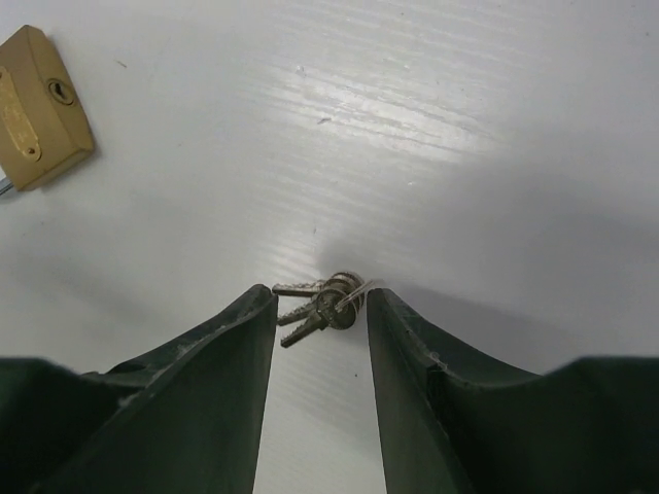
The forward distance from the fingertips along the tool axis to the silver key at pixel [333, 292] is 1.4 centimeters.
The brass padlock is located 15.8 centimeters from the end effector's fingertips.
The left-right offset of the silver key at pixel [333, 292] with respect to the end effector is 0.5 centimeters to the right.
